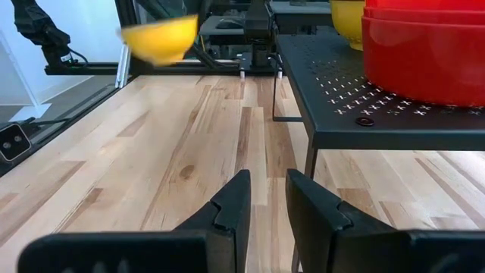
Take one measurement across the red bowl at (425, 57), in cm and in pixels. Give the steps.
True span ≈ 4.6 cm
Opposite edges: (420, 100), (426, 23)
Span in pixels = √((426 - 420)² + (100 - 23)²) = 77 px
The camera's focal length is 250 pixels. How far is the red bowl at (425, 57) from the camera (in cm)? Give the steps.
Distance = focal length · true span / span in pixels = 250 · 4.6 / 77 = 14.9 cm
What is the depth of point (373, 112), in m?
0.146
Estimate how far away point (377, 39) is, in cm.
16.4
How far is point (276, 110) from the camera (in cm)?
51.6
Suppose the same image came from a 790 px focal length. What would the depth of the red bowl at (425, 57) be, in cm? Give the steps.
Distance = focal length · true span / span in pixels = 790 · 4.6 / 77 = 47.2 cm
